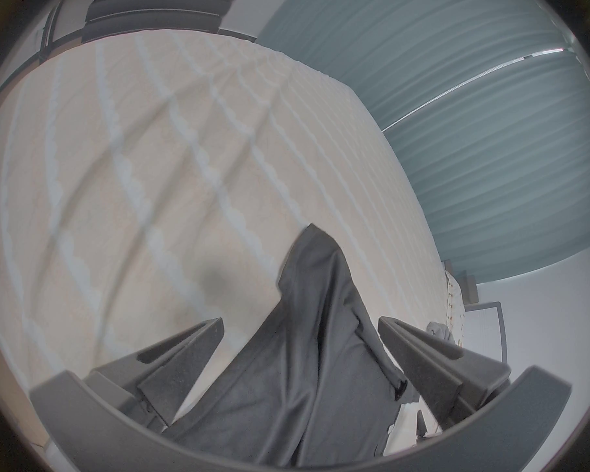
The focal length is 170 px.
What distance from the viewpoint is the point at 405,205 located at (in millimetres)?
609

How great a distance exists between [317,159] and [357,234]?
0.500 ft

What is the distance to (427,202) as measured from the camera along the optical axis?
3.746 ft

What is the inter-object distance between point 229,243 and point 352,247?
0.197 metres

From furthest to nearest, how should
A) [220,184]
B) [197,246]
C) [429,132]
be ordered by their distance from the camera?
[429,132] > [220,184] > [197,246]

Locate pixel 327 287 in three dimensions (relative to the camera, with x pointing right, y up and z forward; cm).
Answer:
(4.1, -6.4, 20.2)

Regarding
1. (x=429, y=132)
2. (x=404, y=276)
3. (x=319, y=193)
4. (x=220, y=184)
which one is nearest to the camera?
(x=220, y=184)

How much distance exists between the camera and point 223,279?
0.139 m

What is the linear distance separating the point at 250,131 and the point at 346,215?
0.203 metres

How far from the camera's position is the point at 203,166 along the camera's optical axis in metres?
0.151

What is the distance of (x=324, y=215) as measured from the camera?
9.75 inches

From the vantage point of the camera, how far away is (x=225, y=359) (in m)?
0.119

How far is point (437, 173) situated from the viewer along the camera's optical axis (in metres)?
0.988

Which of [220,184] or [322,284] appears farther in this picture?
[322,284]

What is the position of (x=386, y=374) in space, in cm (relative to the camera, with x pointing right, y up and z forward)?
(17.3, -26.4, 23.6)

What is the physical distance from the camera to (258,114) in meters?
0.220

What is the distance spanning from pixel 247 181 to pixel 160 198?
0.092 metres

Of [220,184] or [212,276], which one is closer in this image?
[212,276]

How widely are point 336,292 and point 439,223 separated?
1510 mm

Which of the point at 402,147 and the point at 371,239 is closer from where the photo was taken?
the point at 371,239

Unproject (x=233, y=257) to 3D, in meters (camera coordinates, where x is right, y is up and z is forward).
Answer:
(-0.057, -0.020, 0.151)

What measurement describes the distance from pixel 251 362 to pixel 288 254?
117 mm

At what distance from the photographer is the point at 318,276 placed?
0.197m
